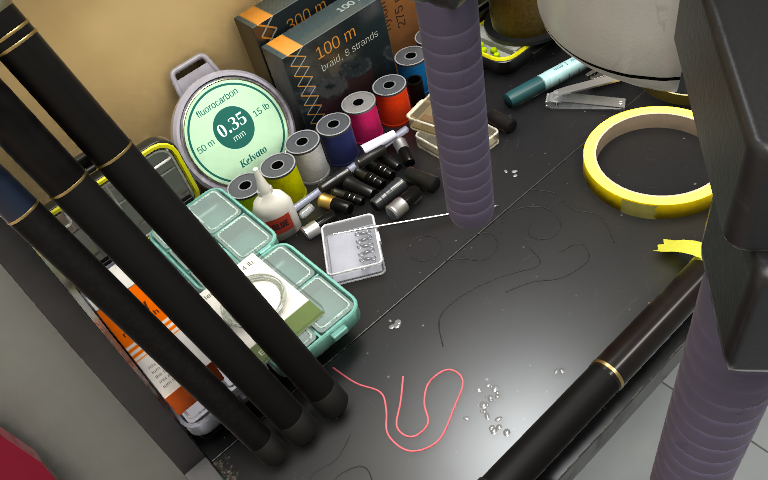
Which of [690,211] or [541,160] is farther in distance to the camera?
[541,160]

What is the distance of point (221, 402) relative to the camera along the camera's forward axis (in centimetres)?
33.7

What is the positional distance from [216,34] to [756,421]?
440 mm

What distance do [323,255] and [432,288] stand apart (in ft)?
0.259

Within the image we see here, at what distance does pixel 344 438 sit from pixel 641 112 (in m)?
0.288

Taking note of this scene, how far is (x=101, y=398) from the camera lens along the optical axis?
2.059 ft

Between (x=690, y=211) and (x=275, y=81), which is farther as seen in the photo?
(x=275, y=81)

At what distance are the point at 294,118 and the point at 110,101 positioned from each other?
0.415 ft

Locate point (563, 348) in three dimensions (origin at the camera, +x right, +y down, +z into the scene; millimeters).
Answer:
(96, 58, 383)

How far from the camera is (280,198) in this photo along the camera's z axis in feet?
1.500

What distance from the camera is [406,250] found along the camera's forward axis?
0.451 meters

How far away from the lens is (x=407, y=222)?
454 mm

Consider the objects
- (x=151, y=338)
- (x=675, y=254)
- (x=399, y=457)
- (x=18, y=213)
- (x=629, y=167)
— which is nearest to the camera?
(x=18, y=213)

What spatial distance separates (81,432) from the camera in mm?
631

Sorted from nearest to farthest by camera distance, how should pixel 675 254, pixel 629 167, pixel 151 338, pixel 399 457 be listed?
pixel 151 338, pixel 399 457, pixel 675 254, pixel 629 167

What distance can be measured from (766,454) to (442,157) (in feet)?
3.431

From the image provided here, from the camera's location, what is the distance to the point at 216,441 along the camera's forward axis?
0.387 m

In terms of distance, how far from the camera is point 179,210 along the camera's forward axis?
30.4 cm

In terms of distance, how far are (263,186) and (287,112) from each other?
0.086 meters

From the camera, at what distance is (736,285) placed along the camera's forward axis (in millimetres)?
100

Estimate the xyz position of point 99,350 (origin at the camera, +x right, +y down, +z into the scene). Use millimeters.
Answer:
(-131, 51, 329)

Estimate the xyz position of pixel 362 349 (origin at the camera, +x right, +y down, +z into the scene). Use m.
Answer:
(-0.012, 0.063, 0.408)

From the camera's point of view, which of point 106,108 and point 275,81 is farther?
point 275,81
